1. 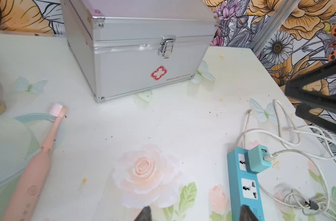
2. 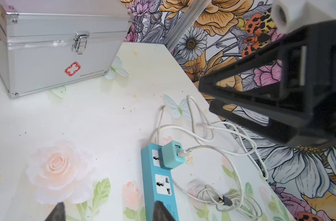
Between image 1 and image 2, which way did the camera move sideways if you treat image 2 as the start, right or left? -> left
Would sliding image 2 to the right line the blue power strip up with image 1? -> yes
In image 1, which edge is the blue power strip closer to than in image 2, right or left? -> right
